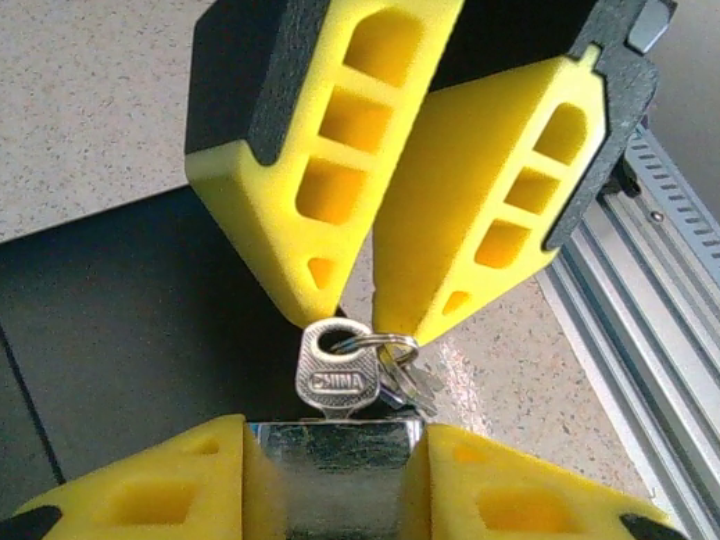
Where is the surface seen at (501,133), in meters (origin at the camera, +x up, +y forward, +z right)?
(0.025, 0.102, 0.026)

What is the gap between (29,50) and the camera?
406 millimetres

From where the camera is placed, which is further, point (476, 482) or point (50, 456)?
point (50, 456)

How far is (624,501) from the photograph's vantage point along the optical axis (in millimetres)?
67

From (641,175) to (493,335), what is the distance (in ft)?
0.71

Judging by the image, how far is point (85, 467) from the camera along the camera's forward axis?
0.10 metres

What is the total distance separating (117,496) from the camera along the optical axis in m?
0.07

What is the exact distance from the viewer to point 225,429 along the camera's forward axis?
8.6 cm

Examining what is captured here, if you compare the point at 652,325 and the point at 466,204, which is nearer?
the point at 466,204

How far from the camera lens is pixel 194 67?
4.02 inches

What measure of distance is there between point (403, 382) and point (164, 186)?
301mm

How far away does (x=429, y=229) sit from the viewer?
0.11 meters

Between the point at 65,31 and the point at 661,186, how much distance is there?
50.4 cm

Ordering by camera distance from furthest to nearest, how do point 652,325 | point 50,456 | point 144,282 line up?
1. point 652,325
2. point 144,282
3. point 50,456

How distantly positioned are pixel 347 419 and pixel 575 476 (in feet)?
0.11

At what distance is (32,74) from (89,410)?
1.279 feet

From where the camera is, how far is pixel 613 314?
371 mm

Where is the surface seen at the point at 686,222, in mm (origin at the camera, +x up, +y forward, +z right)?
(37, 429, 252)

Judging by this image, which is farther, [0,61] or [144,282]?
[0,61]

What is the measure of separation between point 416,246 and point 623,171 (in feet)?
1.26

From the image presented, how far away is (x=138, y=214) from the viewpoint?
130 mm

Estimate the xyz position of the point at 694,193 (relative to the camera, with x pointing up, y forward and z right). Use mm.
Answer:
(62, 450, 272)

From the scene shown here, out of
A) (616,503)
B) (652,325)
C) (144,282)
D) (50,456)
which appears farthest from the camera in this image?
(652,325)
